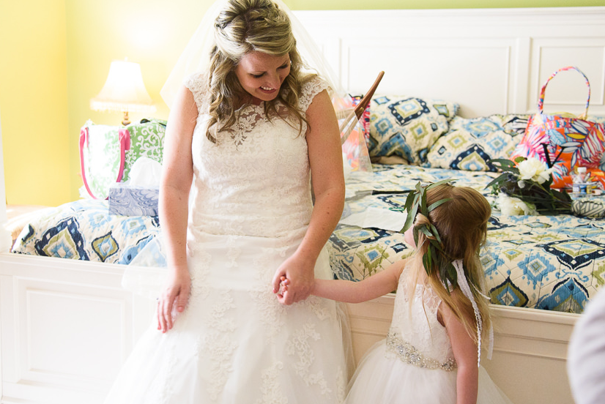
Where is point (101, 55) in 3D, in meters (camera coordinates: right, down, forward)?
(-1.36, -0.99, 4.12)

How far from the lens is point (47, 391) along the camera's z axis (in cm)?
190

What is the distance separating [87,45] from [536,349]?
357cm

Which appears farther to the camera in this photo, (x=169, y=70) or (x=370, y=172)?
(x=169, y=70)

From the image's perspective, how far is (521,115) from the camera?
323cm

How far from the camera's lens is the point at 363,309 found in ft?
5.41

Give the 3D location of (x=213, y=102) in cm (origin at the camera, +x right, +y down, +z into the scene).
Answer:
(-23, -26, 159)

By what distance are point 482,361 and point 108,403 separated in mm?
925

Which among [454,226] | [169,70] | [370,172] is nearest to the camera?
[454,226]

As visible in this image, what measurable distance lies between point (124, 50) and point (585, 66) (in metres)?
2.76

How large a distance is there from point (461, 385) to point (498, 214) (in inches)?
35.8

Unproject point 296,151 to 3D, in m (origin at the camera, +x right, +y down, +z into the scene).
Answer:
(-0.02, -0.13, 1.57)

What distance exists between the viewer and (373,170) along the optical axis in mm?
2978

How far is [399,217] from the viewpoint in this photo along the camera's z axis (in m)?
1.93

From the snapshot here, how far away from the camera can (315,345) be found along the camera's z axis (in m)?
1.48

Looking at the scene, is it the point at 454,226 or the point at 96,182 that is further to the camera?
the point at 96,182

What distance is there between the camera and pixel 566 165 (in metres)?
2.64

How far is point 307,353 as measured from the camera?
1.46m

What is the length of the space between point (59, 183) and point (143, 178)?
2504 millimetres

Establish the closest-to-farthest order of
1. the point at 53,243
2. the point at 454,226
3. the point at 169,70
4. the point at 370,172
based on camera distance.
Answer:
1. the point at 454,226
2. the point at 53,243
3. the point at 370,172
4. the point at 169,70

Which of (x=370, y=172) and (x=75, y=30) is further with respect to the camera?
(x=75, y=30)

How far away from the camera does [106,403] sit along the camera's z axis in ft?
5.10

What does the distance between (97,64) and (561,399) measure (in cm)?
357
